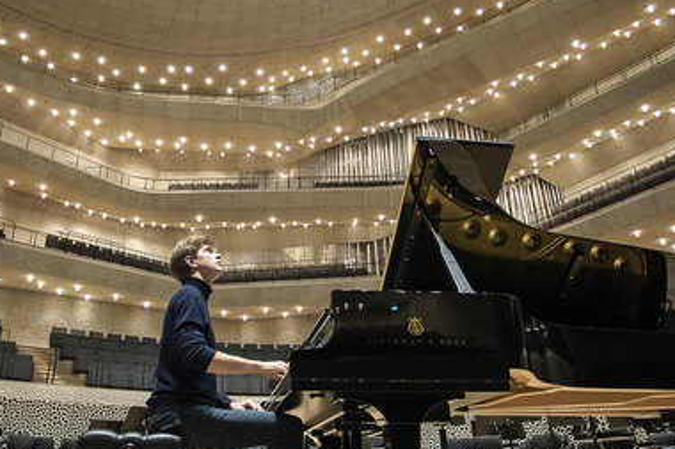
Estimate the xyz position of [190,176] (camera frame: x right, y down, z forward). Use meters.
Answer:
(-5.30, -1.71, 20.18)

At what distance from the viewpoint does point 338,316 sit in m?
2.09

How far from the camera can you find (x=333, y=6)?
57.0 feet

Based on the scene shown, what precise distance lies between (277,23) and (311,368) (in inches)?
673

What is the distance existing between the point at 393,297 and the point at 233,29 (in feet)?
55.8

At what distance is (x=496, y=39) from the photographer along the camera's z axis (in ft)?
53.7

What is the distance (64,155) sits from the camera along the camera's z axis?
17.8 metres

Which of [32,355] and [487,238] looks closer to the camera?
[487,238]

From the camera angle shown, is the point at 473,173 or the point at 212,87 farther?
the point at 212,87

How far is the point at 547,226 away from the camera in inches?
662

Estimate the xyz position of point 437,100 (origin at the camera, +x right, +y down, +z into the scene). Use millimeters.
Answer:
(3056, -3932, 18634)

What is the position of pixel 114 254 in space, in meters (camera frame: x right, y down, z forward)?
(-6.64, 0.89, 16.53)

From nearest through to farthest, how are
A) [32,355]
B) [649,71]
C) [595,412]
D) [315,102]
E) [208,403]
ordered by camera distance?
1. [208,403]
2. [595,412]
3. [32,355]
4. [649,71]
5. [315,102]

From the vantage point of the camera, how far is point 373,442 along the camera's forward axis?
7780 mm

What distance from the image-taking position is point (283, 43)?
1824cm

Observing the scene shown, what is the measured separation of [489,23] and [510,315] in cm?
1571

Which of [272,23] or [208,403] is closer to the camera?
[208,403]

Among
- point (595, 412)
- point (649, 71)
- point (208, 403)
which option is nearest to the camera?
point (208, 403)

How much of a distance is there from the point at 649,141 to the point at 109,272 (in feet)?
51.1

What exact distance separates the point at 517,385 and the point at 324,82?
1848cm

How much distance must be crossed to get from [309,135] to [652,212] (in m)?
10.00

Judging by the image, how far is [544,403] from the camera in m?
2.92

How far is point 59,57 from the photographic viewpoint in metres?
17.2
